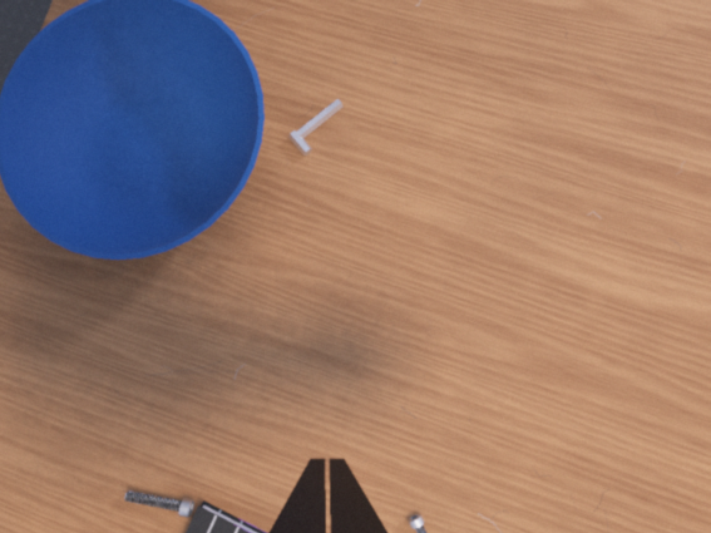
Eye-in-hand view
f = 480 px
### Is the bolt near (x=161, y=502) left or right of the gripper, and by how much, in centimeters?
About 9 centimeters left, I think.

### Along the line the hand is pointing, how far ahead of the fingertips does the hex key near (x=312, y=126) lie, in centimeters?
Approx. 16 centimeters.

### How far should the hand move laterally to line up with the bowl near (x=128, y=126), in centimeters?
12 centimeters left, more or less.

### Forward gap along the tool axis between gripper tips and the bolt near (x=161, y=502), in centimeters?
Roughly 12 centimeters.

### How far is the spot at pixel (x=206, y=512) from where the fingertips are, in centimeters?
The gap is 15 centimeters.

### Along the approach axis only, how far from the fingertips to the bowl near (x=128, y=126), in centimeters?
That'd be 17 centimeters.

